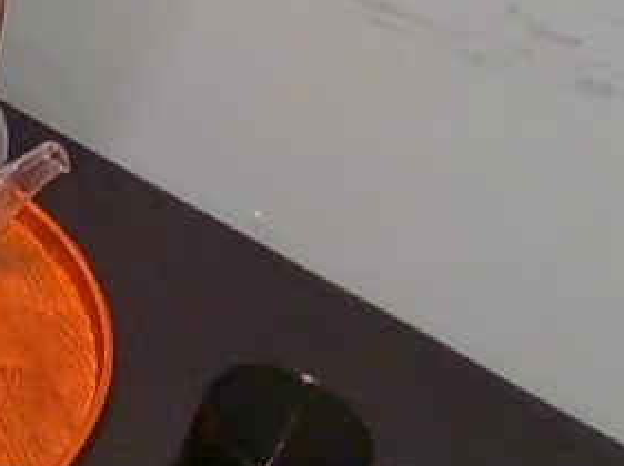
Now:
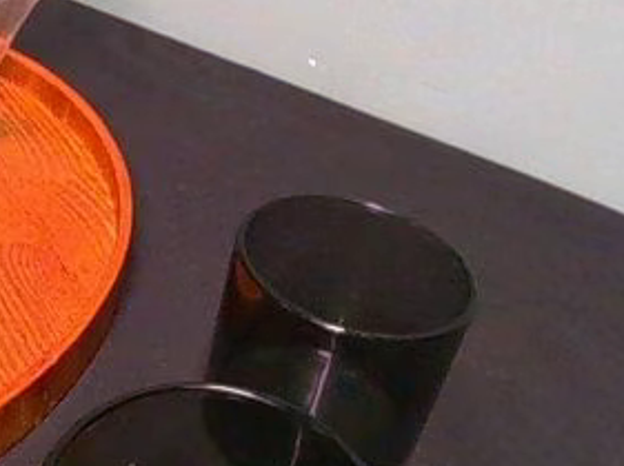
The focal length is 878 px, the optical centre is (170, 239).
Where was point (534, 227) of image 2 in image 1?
[426, 380]
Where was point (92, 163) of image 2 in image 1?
[77, 297]
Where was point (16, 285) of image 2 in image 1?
[18, 405]
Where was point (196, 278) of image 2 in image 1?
[159, 408]
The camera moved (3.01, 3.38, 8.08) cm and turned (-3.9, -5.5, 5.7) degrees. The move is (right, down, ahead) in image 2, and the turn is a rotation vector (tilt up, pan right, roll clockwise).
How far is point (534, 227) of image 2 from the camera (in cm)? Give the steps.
Match in image 1: (426, 380)
Lens distortion: small
Without the rotation = (426, 380) rotated by (3.9, 5.5, -5.7) degrees = (528, 292)
Parallax in y = 292 − 227 = 65 px
Pixels from centre = 292 − 239 = 53 px
Depth = (focal length × move down − pixels from centre × move ahead) ÷ parallax = (878 × 3.38 − 53 × 8.08) ÷ 65 = (2967.64 − 428.24) ÷ 65 = 2539.4 ÷ 65 = 39.1 cm
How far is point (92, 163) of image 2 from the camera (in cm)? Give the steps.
Match in image 1: (77, 297)
Lens distortion: small
Without the rotation = (77, 297) rotated by (3.9, 5.5, -5.7) degrees = (165, 242)
Parallax in y = 242 − 163 = 79 px
Pixels from centre = 242 − 239 = 3 px
Depth = (focal length × move down − pixels from centre × move ahead) ÷ parallax = (878 × 3.38 − 3 × 8.08) ÷ 79 = (2967.64 − 24.24) ÷ 79 = 2943.4 ÷ 79 = 37.3 cm
